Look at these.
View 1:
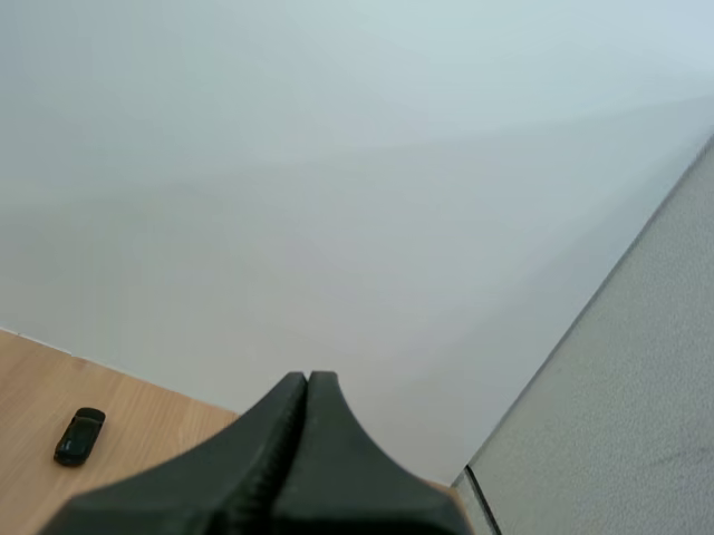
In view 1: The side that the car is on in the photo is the left.
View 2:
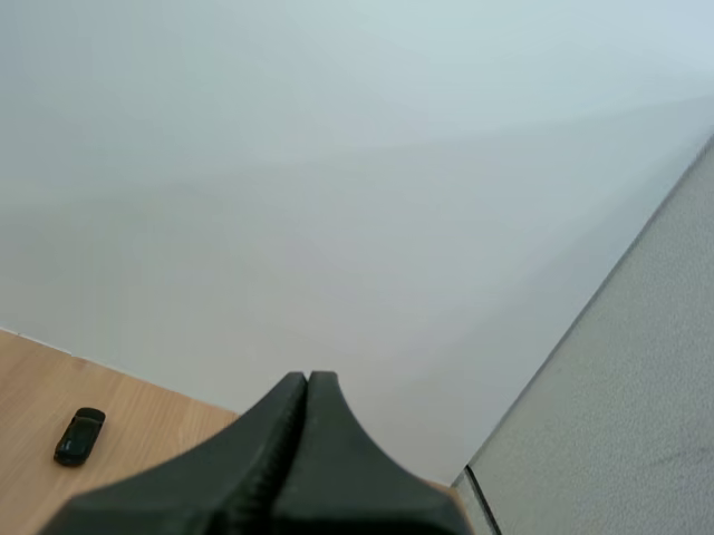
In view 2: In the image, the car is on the left.
